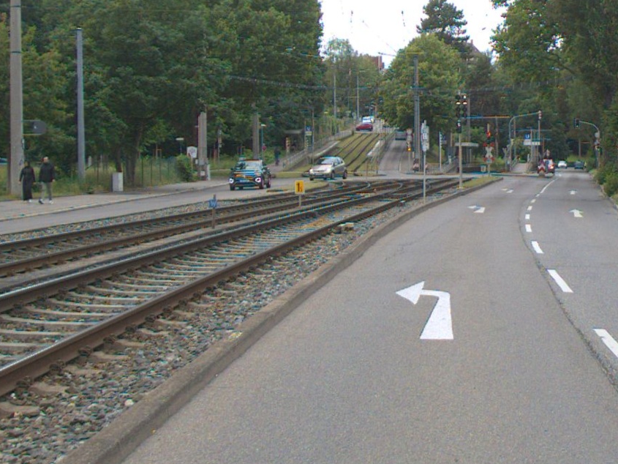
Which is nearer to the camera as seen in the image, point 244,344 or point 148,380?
point 148,380

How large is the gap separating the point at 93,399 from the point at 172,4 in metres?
60.1

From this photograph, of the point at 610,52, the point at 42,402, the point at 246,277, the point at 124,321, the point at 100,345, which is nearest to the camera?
the point at 42,402

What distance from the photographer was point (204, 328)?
35.3 feet

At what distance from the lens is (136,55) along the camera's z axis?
210ft

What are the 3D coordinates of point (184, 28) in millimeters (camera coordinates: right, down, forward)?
(-6784, -10645, 65738)

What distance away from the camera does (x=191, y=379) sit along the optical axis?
7600 millimetres

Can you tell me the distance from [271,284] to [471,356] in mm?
5259

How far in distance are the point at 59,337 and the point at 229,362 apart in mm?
2708

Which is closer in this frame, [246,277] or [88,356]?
[88,356]

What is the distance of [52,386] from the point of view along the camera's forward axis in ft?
27.2

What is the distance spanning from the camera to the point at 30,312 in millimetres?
12217

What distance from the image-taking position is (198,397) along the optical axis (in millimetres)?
7588

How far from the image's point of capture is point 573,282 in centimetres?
1442

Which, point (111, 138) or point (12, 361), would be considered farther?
point (111, 138)

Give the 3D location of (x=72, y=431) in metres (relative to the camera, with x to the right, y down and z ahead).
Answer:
(-1.25, 1.01, 6.61)

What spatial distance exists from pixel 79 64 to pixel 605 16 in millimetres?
29590

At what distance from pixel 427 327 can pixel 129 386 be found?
140 inches

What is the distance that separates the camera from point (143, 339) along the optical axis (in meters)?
10.4

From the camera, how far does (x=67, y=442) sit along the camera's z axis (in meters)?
6.26

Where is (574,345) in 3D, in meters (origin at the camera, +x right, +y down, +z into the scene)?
(2.21, 0.90, 9.73)

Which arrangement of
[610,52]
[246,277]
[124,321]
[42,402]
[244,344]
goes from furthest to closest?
[610,52], [246,277], [124,321], [244,344], [42,402]

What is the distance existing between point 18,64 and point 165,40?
14563mm
